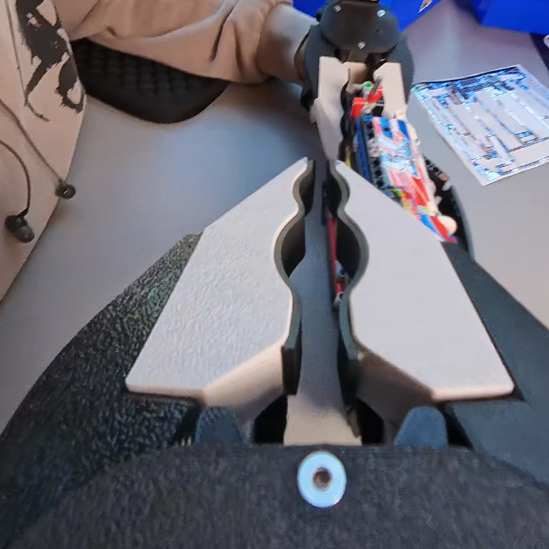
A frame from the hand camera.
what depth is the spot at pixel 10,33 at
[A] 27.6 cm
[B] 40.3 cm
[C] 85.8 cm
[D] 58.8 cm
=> [A]
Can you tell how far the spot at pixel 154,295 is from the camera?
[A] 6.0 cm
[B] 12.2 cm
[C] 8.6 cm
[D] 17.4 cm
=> [C]
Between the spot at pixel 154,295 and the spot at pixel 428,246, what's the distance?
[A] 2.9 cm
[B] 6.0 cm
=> [B]
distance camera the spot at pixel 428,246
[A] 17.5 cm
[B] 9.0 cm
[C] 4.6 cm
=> [B]
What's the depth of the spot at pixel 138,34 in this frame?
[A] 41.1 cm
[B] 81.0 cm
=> [A]
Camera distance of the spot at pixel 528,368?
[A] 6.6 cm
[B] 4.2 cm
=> [A]
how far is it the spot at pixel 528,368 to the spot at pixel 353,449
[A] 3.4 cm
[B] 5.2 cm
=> [A]
